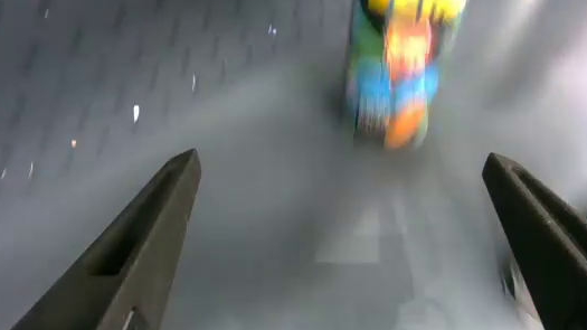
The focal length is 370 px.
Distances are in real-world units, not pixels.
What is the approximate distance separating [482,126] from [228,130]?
189 mm

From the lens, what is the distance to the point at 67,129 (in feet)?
0.853

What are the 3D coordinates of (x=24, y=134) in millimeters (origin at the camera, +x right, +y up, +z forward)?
(-174, 19, 247)

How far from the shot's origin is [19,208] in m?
0.262

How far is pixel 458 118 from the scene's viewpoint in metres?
0.265

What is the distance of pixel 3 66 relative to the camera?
21.9 centimetres

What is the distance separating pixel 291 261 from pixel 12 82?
0.196 metres

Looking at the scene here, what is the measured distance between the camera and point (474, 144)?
0.825 feet

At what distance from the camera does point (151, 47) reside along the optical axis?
26.0 centimetres

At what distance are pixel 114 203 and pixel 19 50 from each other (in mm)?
104

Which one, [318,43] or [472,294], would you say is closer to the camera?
[472,294]

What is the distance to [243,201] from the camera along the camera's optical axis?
0.247m

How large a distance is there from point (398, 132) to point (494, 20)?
7.06 inches

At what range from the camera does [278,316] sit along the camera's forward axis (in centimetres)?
20.5

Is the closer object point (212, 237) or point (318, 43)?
point (212, 237)

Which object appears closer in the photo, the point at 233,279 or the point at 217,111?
the point at 233,279

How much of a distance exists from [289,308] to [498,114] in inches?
8.10

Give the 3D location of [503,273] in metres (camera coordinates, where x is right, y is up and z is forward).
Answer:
(0.124, -0.064, 0.203)

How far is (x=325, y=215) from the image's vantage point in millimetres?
235

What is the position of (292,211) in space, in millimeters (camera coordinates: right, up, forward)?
(0, -31, 239)

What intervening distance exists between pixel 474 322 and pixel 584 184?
0.409 feet
